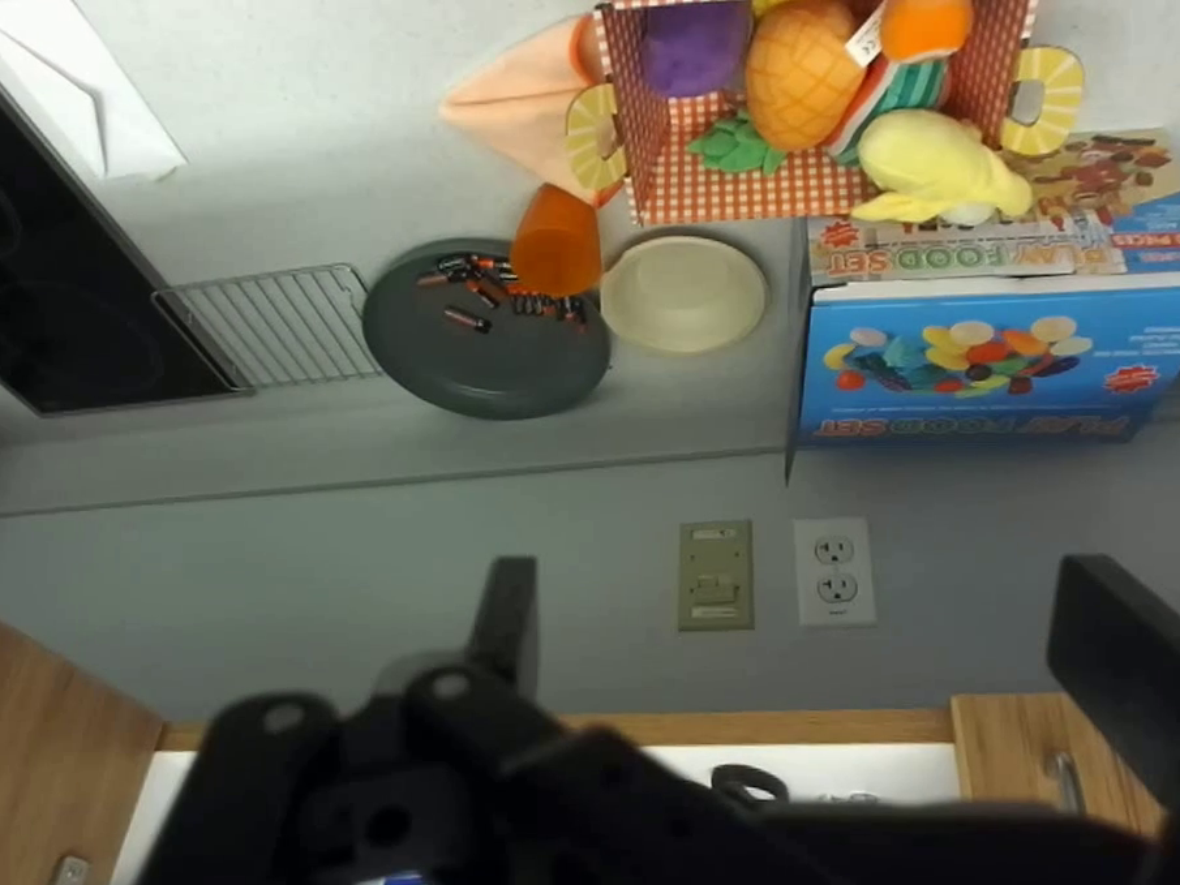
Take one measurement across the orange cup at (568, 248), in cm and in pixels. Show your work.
True size ≈ 7.5 cm
Edge pixels: (519, 229), (602, 262)
Size in pixels = √((602 − 519)² + (262 − 229)²) = 89 px
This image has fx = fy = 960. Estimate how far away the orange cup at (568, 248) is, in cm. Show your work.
Distance from the camera = focal length × true size / size in pixels = 960 × 7.5 / 89 = 80.9 cm
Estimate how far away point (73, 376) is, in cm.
113.7
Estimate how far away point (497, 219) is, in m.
0.878
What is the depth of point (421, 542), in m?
1.018
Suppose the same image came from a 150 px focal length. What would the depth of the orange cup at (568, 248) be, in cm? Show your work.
Distance from the camera = focal length × true size / size in pixels = 150 × 7.5 / 89 = 12.6 cm
